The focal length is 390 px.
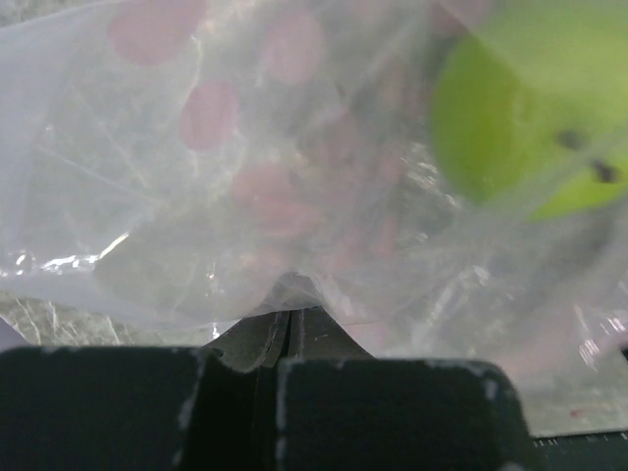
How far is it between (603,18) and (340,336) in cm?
17.5

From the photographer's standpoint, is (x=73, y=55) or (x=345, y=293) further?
(x=345, y=293)

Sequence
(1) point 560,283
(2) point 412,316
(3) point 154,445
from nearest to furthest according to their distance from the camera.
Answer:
(3) point 154,445
(1) point 560,283
(2) point 412,316

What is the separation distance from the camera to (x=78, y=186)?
0.756ft

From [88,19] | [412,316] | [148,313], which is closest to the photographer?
[88,19]

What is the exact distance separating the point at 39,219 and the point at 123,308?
84mm

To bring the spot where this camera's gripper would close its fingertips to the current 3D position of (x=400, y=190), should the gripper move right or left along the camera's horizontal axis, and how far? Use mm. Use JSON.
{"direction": "right", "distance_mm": 54}

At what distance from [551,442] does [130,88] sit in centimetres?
40.2

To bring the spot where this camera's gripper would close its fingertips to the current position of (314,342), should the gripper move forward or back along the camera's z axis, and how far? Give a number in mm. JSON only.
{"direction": "back", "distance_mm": 66}

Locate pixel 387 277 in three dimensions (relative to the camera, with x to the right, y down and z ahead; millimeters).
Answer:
(47, 25, 243)

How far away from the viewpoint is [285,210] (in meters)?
0.224

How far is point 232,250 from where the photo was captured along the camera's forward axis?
246 mm

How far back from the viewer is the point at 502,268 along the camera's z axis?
0.232 m

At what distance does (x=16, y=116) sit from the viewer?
209 mm

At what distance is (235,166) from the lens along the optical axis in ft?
0.696

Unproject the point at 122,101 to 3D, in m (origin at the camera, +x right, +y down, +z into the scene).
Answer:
(-0.099, -0.071, 0.198)

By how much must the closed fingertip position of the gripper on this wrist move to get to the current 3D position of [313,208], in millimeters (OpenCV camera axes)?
(6, -35, 72)

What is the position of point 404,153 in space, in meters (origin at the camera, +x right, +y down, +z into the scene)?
(0.047, -0.043, 0.198)

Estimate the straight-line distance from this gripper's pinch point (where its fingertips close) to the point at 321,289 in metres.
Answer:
0.108

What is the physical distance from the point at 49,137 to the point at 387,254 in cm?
20.6

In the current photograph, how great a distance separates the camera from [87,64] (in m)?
0.189

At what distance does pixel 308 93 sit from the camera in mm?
186

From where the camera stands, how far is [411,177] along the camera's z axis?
0.204m

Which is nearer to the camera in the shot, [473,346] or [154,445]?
[154,445]

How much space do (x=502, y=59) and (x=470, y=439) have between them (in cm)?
18.1

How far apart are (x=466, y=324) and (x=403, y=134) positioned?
0.463 feet

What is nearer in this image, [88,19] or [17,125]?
[88,19]
